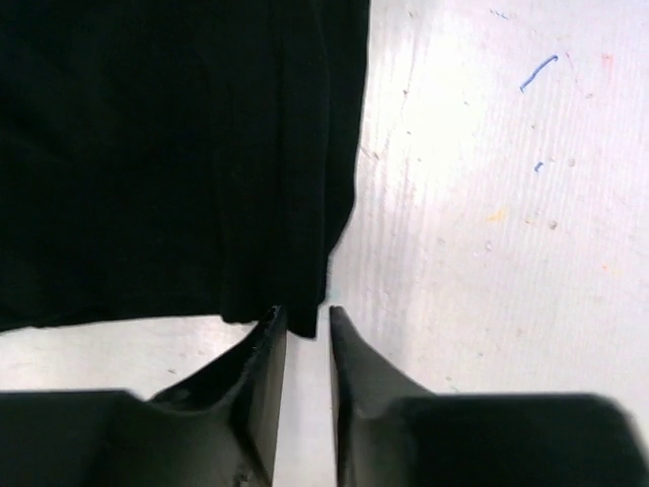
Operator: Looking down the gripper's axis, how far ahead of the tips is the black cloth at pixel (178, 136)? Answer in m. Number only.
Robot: 0.066
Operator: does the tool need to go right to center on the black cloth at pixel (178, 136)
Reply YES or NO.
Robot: NO.
